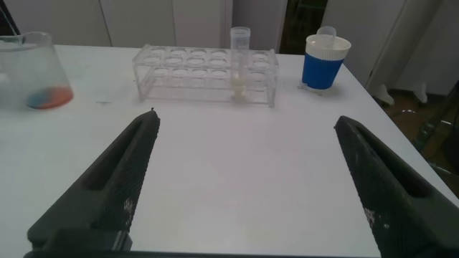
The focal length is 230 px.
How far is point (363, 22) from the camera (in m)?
1.39
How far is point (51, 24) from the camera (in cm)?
120.2
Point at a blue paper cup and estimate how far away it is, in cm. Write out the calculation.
Location: (324, 56)
Endpoints: (323, 89), (329, 35)
Size in the image = √((329 − 323)² + (89 − 35)²) = 54 px
True size ≈ 9.8 cm
Distance from the camera = focal length × true size / size in the image = 230 × 9.8 / 54 = 41.7 cm
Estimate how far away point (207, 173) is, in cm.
29.5
